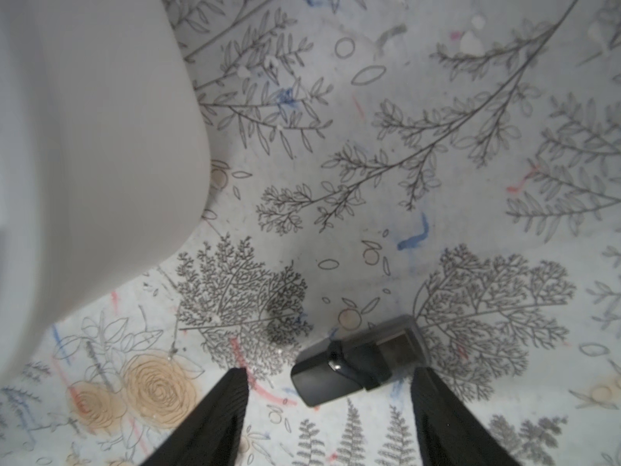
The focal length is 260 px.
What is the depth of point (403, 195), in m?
0.092
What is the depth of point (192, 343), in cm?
11.6
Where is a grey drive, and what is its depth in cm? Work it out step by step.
Pixel: (357, 357)
Edge pixels: (292, 383), (424, 340)
Size in pixels = sqrt((424 - 292)^2 + (383 - 340)^2) = 139 px
Physical size: about 5.4 cm
Depth = focal length * physical size / size in pixels = 260 * 5.4 / 139 = 10.1 cm
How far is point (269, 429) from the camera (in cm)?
11.9
